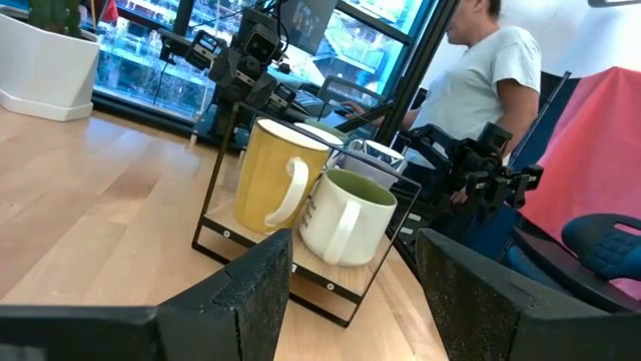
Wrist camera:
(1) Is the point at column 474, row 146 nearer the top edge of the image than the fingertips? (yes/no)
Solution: Yes.
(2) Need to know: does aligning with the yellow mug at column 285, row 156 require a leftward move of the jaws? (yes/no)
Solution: yes
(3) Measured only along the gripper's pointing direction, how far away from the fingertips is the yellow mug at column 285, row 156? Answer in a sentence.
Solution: The remaining forward travel before the fingers are even with the yellow mug at column 285, row 156 is 23 centimetres.
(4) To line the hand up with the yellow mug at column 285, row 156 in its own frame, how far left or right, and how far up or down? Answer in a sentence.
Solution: In the end effector's frame, pointing the fingers straight at the yellow mug at column 285, row 156 calls for a shift of 5 centimetres left and 3 centimetres down.
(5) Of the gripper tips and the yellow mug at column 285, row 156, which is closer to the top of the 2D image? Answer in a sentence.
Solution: The yellow mug at column 285, row 156 is nearer the top of the 2D image than the gripper tips.
